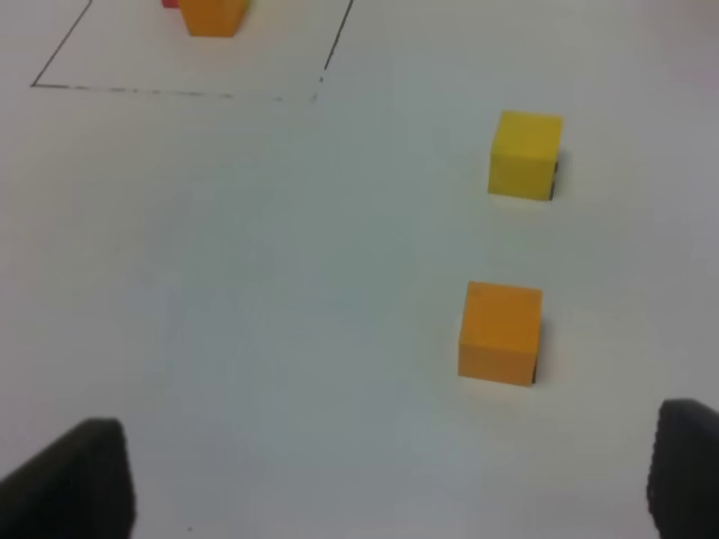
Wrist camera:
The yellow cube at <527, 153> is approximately 0.040 meters in width.
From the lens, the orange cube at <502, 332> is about 0.344 meters away.
